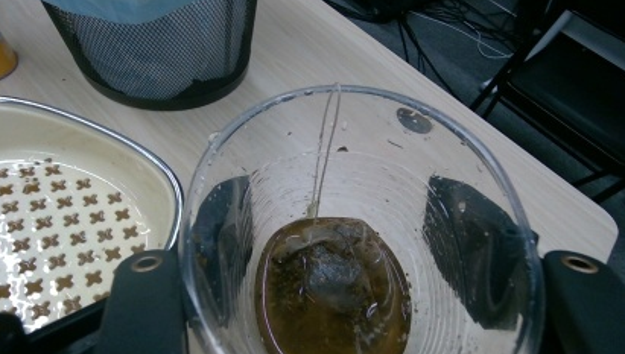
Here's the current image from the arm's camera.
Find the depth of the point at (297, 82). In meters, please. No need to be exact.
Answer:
~0.41 meters
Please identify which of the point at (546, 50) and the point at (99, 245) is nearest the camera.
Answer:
the point at (99, 245)
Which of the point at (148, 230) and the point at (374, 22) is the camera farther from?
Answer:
the point at (374, 22)
